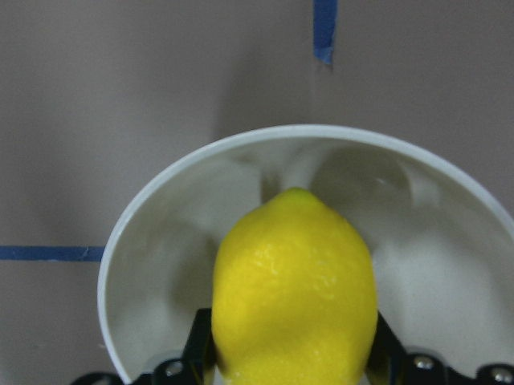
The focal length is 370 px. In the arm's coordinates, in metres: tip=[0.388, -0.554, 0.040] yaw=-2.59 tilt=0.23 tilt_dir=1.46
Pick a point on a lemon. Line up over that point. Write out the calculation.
Lemon: at (295, 312)
Spot straight below the gripper: (292, 273)
Offset right in the image ≈ 0.005 m
Offset up in the image ≈ 0.027 m (measured in the arm's xy plane; from this camera angle, the point appears below the landing spot)
Image right, in the arm's axes = (cos(yaw), sin(yaw)) = (cos(-2.59), sin(-2.59)) = (-0.852, -0.524)
Image up, in the arm's axes = (-sin(yaw), cos(yaw)) = (0.524, -0.852)
Move = offset right × image right + offset up × image up = 0.005 × (-0.852, -0.524) + 0.027 × (0.524, -0.852) = (0.010, -0.026) m
Target = tip + move = (0.388, -0.554) + (0.010, -0.026) = (0.398, -0.580) m
Length of the move = √(0.010² + (-0.026)²) = 0.028 m
Lined up already (within 0.02 m)? 0.028 ≥ 0.02, so no
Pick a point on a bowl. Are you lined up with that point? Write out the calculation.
Bowl: at (436, 232)
Spot straight below the gripper: (292, 273)
Offset right in the image ≈ 0.064 m
Offset up in the image ≈ 0.036 m
Image right, in the arm's axes = (cos(yaw), sin(yaw)) = (cos(-2.59), sin(-2.59)) = (-0.852, -0.524)
Image up, in the arm's axes = (-sin(yaw), cos(yaw)) = (0.524, -0.852)
Move = offset right × image right + offset up × image up = 0.064 × (-0.852, -0.524) + 0.036 × (0.524, -0.852) = (-0.036, -0.064) m
Target = tip + move = (0.388, -0.554) + (-0.036, -0.064) = (0.352, -0.618) m
Length of the move = √((-0.036)² + (-0.064)²) = 0.073 m
Lined up (within 0.02 m)? 0.073 ≥ 0.02, so no
